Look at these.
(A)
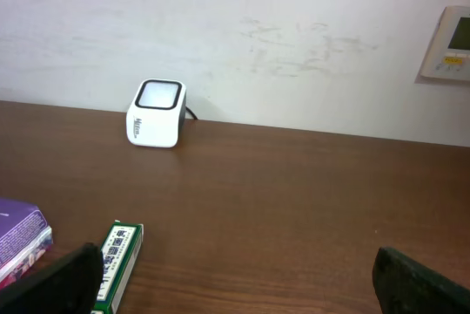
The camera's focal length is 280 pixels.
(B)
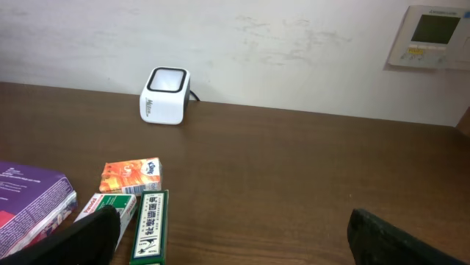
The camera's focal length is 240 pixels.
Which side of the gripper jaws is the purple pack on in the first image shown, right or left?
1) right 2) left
2

